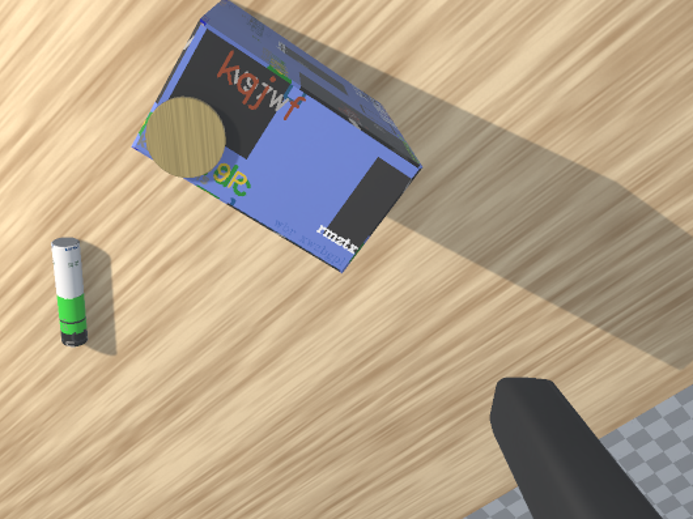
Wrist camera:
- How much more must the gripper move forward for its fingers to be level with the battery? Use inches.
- 6.3 inches
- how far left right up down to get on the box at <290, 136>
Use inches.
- right 0.7 inches, then up 0.5 inches
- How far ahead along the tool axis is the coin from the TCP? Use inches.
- 3.5 inches
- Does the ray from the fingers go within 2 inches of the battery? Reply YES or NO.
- NO
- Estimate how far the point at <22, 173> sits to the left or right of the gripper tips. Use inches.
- left 3.0 inches
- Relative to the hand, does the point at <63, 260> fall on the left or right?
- left
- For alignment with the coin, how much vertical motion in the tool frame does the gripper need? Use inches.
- up 0.5 inches
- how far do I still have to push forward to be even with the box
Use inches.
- 3.5 inches
